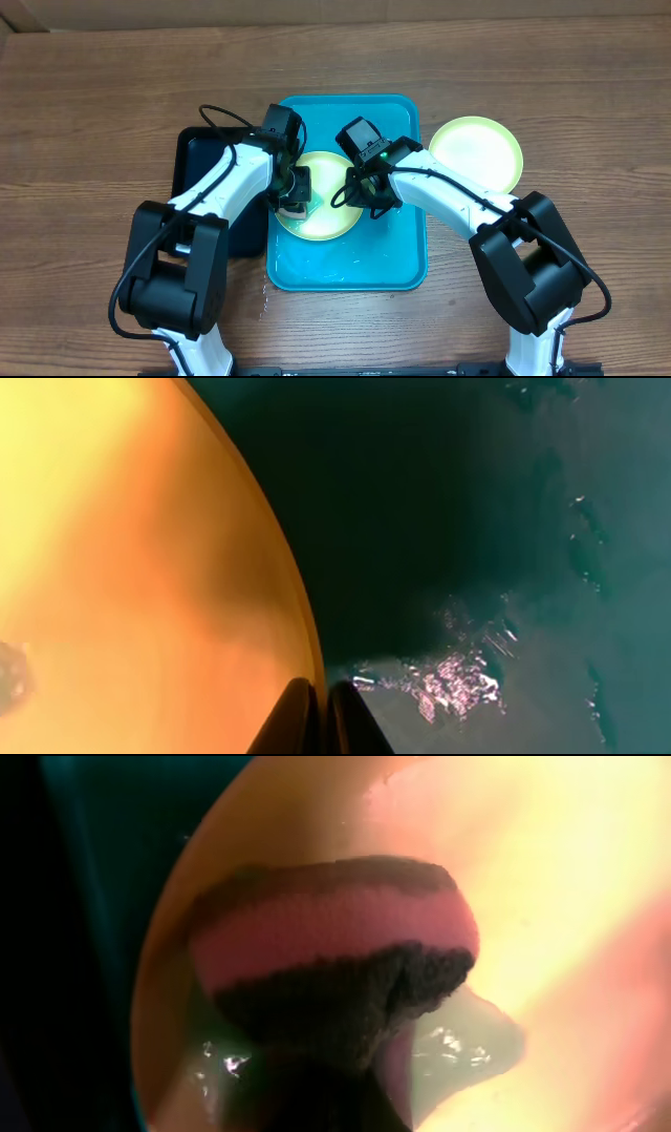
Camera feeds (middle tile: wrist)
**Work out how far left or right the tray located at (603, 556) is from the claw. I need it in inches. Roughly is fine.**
2 to the right

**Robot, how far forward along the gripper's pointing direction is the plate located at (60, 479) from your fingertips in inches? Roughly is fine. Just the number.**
1

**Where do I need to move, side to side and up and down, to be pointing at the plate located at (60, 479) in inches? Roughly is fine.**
2 to the left, 1 up

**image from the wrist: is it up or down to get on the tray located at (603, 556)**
up

